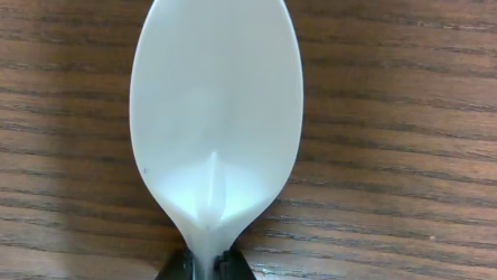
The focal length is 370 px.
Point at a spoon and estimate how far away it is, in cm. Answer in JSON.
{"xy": [216, 94], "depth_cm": 8.5}
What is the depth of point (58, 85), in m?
0.09
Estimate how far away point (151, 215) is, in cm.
9.7
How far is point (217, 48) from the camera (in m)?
0.08
